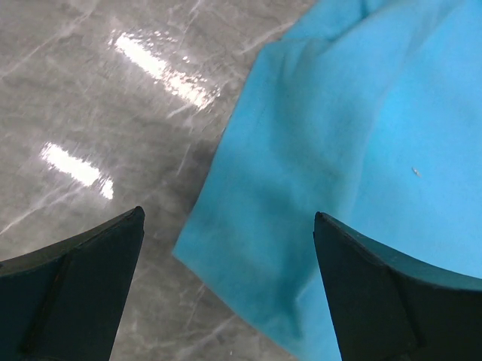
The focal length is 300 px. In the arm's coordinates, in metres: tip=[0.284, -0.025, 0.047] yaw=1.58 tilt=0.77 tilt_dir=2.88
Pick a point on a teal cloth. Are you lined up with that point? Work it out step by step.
Teal cloth: pixel (355, 125)
Going straight down, the gripper lands at: (215, 201)
Gap right in the picture ≈ 0.093 m
Gap up in the picture ≈ 0.049 m
Picture right, in the arm's axes = (cos(yaw), sin(yaw)) = (cos(1.58), sin(1.58)) = (-0.009, 1.000)
Picture up, in the arm's axes = (-sin(yaw), cos(yaw)) = (-1.000, -0.009)
Move = gap right × picture right + gap up × picture up = 0.093 × (-0.009, 1.000) + 0.049 × (-1.000, -0.009) = (-0.050, 0.093) m
New position = tip + move = (0.284, -0.025) + (-0.050, 0.093) = (0.234, 0.068) m
Length of the move = √((-0.050)² + 0.093²) = 0.106 m
Lined up (within 0.02 m)? 0.106 ≥ 0.02, so no
